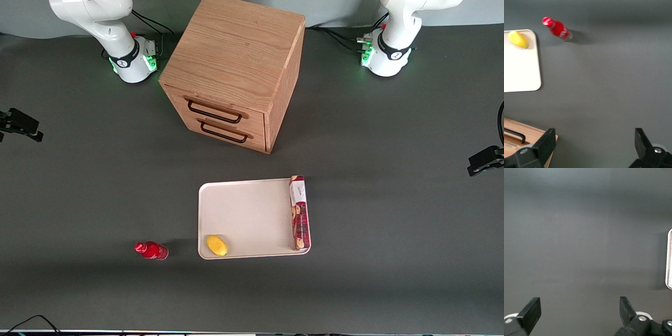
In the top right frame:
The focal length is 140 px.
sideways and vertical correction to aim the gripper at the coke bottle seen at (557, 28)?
Just 5.6in to the left and 7.9in up.
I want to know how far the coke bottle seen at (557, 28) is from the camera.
Depth: 17.7in.
